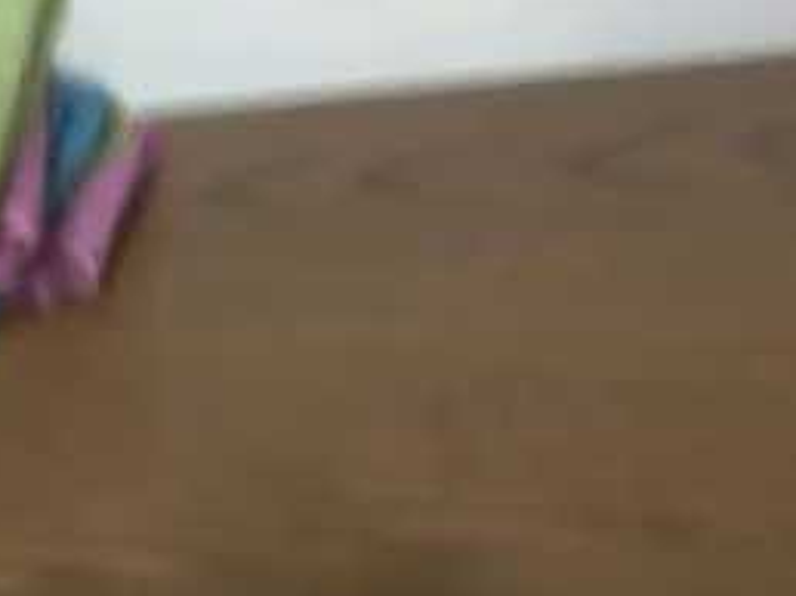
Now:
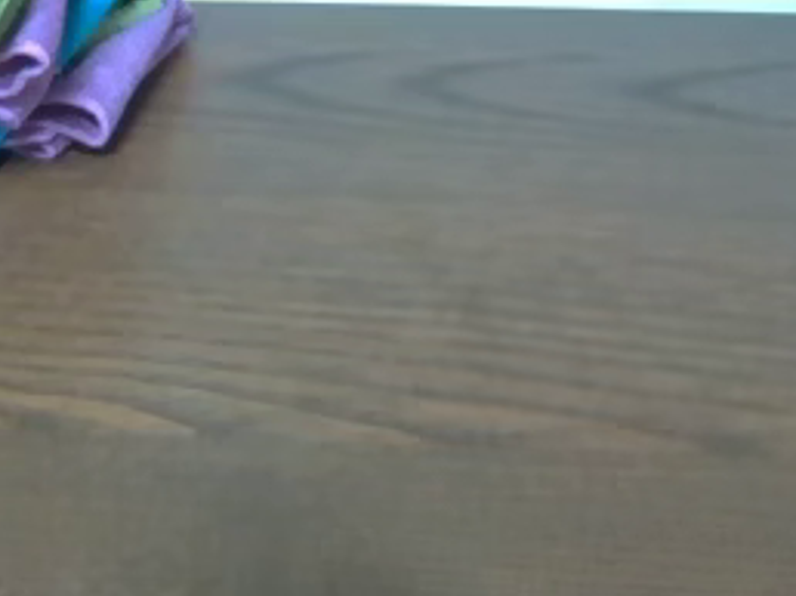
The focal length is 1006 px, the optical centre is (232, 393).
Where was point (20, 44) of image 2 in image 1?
[7, 220]
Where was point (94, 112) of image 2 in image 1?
[81, 259]
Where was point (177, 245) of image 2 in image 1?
[169, 380]
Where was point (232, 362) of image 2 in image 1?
[230, 496]
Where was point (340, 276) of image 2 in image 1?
[320, 395]
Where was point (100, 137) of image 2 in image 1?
[90, 283]
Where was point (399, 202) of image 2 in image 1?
[367, 311]
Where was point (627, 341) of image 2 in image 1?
[583, 433]
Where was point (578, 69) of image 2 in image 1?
[524, 146]
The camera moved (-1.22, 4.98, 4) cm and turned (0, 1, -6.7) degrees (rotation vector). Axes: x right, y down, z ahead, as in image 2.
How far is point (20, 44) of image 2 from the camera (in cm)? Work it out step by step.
Same point in image 1: (7, 220)
Lens distortion: small
Without the rotation = (7, 220) rotated by (0, -1, 6.7) degrees = (10, 193)
Disparity in y = 193 - 44 = 149 px
Pixels from centre = 193 - 393 = -200 px
Depth = (focal length * move down - pixels from centre * move ahead) / disparity = (1006 * 4.98 - (-200) * 4) / 149 = (5009.88 - (-800)) / 149 = 5809.88 / 149 = 39.0 cm
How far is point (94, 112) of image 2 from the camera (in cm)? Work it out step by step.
Same point in image 1: (81, 259)
Lens distortion: small
Without the rotation = (81, 259) rotated by (0, -1, 6.7) degrees = (80, 241)
Disparity in y = 241 - 112 = 129 px
Pixels from centre = 241 - 393 = -152 px
Depth = (focal length * move down - pixels from centre * move ahead) / disparity = (1006 * 4.98 - (-152) * 4) / 129 = (5009.88 - (-608)) / 129 = 5617.88 / 129 = 43.5 cm
